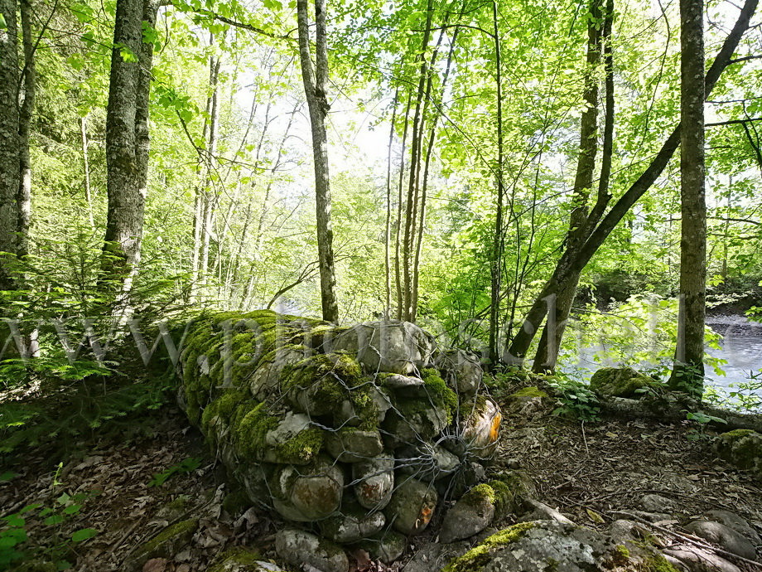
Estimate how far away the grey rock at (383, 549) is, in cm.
235.7
